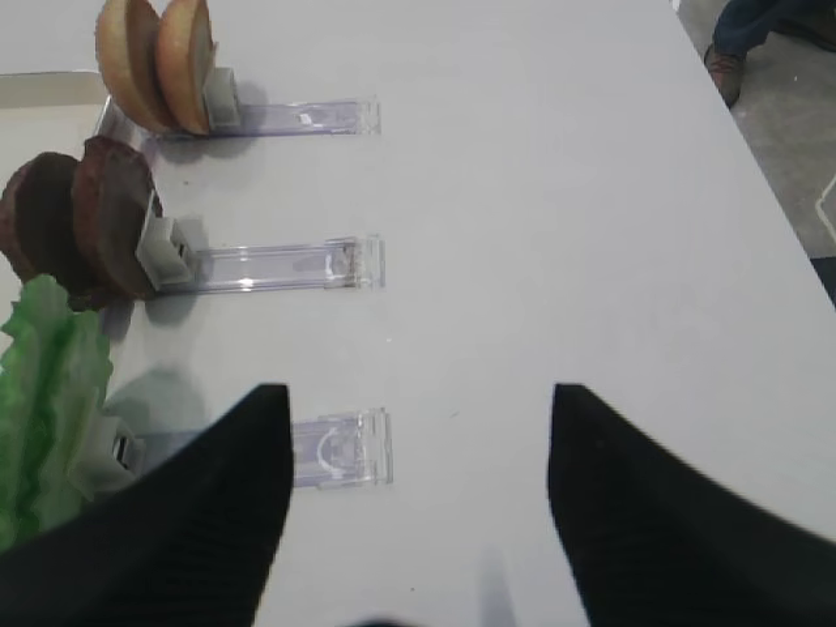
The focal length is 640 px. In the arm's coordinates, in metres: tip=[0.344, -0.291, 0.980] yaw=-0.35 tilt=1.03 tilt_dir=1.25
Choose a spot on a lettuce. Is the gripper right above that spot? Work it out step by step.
Lettuce: at (45, 405)
Going straight down, the gripper lands at: (431, 620)
Offset right in the picture ~ -0.139 m
Offset up in the picture ~ 0.055 m
Picture right, in the arm's axes = (cos(yaw), sin(yaw)) = (cos(-0.35), sin(-0.35)) = (0.939, -0.343)
Picture up, in the arm's axes = (-sin(yaw), cos(yaw)) = (0.343, 0.939)
Move = offset right * picture right + offset up * picture up = -0.139 * (0.939, -0.343) + 0.055 * (0.343, 0.939) = (-0.112, 0.099) m
New position = tip + move = (0.344, -0.291) + (-0.112, 0.099) = (0.232, -0.192) m
Distance to move = sqrt((-0.112)**2 + 0.099**2) = 0.149 m
Lined up (within 0.02 m)? 0.149 >= 0.02, so no
